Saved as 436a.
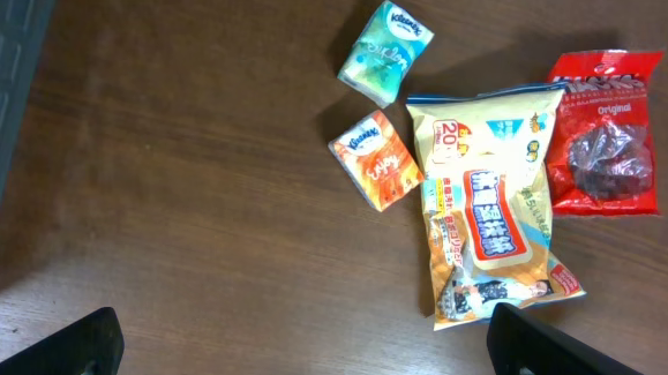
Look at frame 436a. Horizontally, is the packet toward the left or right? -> right
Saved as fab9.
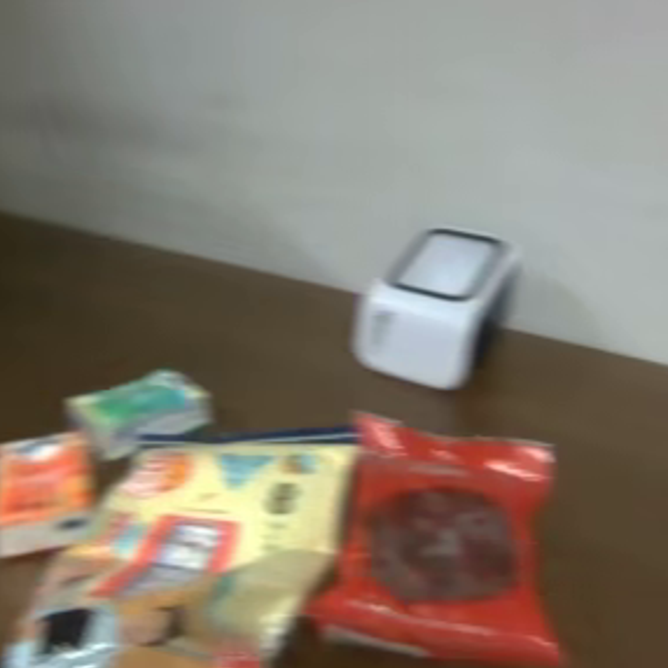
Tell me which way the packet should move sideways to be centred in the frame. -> right
